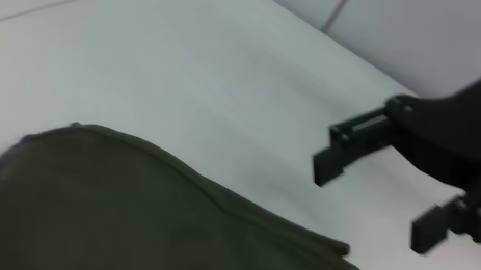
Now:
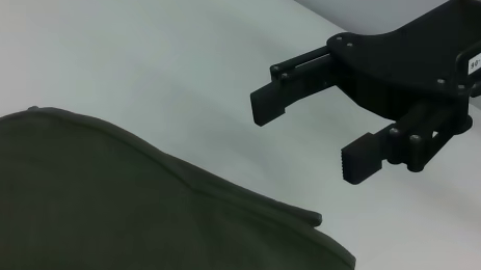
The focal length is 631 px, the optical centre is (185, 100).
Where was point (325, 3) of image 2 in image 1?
[357, 39]
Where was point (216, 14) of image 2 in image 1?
[251, 43]
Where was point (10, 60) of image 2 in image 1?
[57, 77]
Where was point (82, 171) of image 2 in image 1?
[122, 188]
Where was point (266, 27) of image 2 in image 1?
[299, 59]
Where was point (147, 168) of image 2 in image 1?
[182, 189]
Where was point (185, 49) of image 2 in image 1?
[220, 76]
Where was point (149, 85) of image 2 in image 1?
[185, 109]
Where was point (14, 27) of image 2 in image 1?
[61, 46]
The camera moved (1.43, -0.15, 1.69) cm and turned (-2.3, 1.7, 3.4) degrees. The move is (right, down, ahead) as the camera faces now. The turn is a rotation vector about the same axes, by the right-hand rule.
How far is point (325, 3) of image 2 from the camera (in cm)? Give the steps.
Match in image 1: (357, 39)
Lens distortion: small
Corrected for the turn = (357, 39) rotated by (2.3, -1.7, -3.4) degrees = (333, 4)
Parallax in x = 333 - 325 = 8 px, too small to triangulate
Depth by eye: about 79.5 cm
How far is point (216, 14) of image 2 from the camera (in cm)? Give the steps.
Match in image 1: (251, 43)
Lens distortion: small
Corrected for the turn = (251, 43) rotated by (2.3, -1.7, -3.4) degrees = (228, 14)
Parallax in x = 228 - 216 = 12 px
Pixels from centre = 228 - 185 = 43 px
Depth = (focal length * move right - pixels from centre * move ahead) / parallax = (631 * 1.43 - 43 * 1.69) / 12 = (902.33 - 72.67) / 12 = 829.66 / 12 = 69.1 cm
